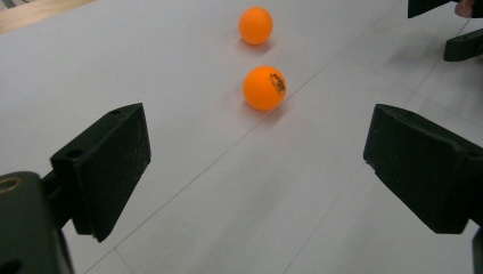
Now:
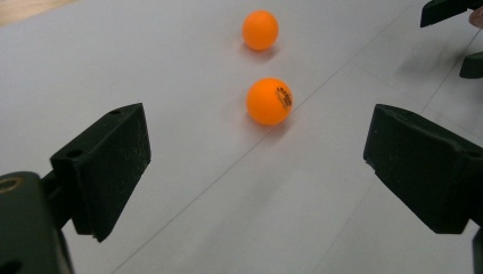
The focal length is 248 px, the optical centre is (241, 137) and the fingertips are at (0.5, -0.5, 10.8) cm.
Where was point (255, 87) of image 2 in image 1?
[251, 75]
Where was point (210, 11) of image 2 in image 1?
[208, 11]
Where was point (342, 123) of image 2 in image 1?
[335, 109]
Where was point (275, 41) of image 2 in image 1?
[270, 35]
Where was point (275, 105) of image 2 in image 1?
[269, 91]
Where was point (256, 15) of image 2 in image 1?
[251, 12]
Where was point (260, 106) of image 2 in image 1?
[255, 93]
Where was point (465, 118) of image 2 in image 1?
[453, 102]
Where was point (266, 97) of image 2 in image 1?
[260, 84]
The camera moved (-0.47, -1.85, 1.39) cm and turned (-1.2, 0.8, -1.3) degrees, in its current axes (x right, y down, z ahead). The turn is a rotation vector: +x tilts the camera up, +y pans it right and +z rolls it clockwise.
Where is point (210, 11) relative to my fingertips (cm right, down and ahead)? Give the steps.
In image 1: (208, 11)
Lens distortion: small
With the camera's turn undone = (208, 11) rotated by (1.2, -0.8, 1.3) degrees = (207, 3)
Shift in y = 3 − 11 = -8 px, too small to triangulate
Depth ≈ 32.1 cm
Right of the camera = (x − centre x) × depth / focal length = (210 − 241) × 32.1 / 248 = -4.0 cm
Down from the camera = (y − centre y) × depth / focal length = (11 − 137) × 32.1 / 248 = -16.3 cm
From the fingertips = (right, down, depth) − fingertips = (-4.0, -16.3, 32.1) − (0.5, -0.5, 10.8) = (-4.5, -15.8, 21.3) cm
Would closing now pinch that exact spot? no
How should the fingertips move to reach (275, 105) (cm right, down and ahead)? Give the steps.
In image 1: (269, 91)
Lens distortion: small
With the camera's turn undone = (269, 91) rotated by (1.2, -0.8, 1.3) degrees = (267, 86)
Shift in y = 86 − 105 = -19 px
Pixels from centre = 86 − 137 = -51 px
Depth = (focal length × move down − pixels from centre × move ahead) / shift = (248 × (-1.85) − (-51) × 1.39) / (-19) = (-458.8 − (-70.89)) / (-19) = -387.91 / (-19) = 20.4 cm
Right of the camera = (x − centre x) × depth / focal length = (275 − 241) × 20.4 / 248 = 2.8 cm
Down from the camera = (y − centre y) × depth / focal length = (105 − 137) × 20.4 / 248 = -2.6 cm
From the fingertips = (right, down, depth) − fingertips = (2.8, -2.6, 20.4) − (0.5, -0.5, 10.8) = (2.3, -2.1, 9.6) cm
Would closing now pinch that exact spot? no
